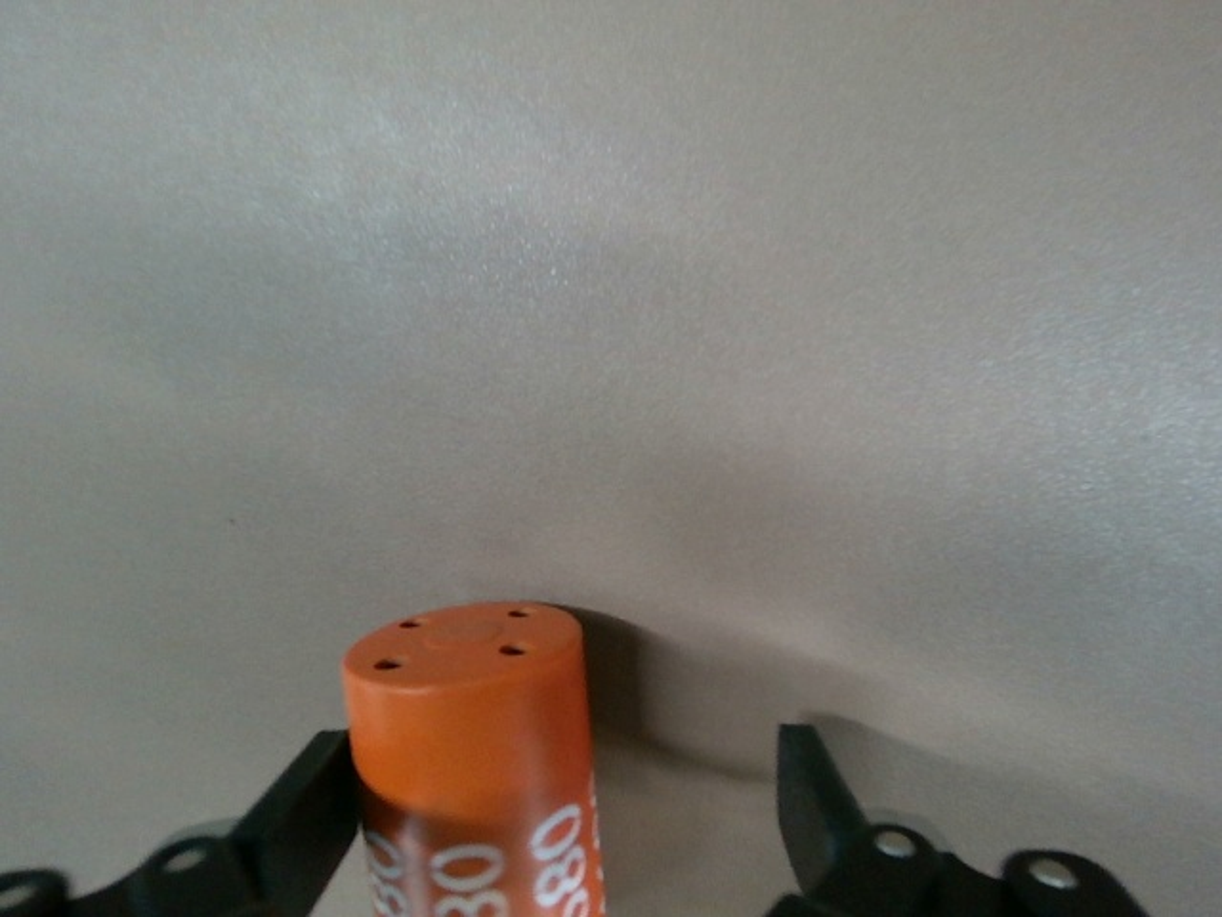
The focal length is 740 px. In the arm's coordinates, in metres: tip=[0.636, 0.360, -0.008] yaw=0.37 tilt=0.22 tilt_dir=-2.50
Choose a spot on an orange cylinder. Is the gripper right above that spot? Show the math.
Orange cylinder: at (470, 755)
Where the gripper would land: (570, 746)
Error right in the image ≈ -0.005 m
Error up in the image ≈ 0.021 m
Image right, in the arm's axes = (cos(yaw), sin(yaw)) = (cos(0.37), sin(0.37)) = (0.932, 0.362)
Image up, in the arm's axes = (-sin(yaw), cos(yaw)) = (-0.362, 0.932)
Move = error right * image right + error up * image up = -0.005 * (0.932, 0.362) + 0.021 * (-0.362, 0.932) = (-0.012, 0.018) m
Target = tip + move = (0.636, 0.360) + (-0.012, 0.018) = (0.624, 0.378) m
Distance to move = sqrt((-0.012)^2 + 0.018^2) = 0.022 m
Lined up (within 0.02 m)? 0.022 >= 0.02, so no
